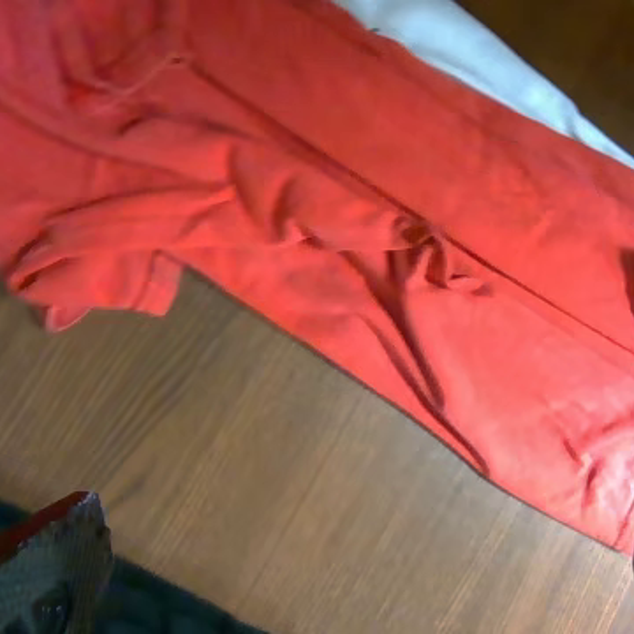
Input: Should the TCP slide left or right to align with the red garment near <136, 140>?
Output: Left
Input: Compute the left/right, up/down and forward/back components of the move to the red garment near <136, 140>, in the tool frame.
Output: Left 115 mm; up 34 mm; forward 212 mm
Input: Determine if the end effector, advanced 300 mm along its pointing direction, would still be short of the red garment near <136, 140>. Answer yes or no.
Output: No
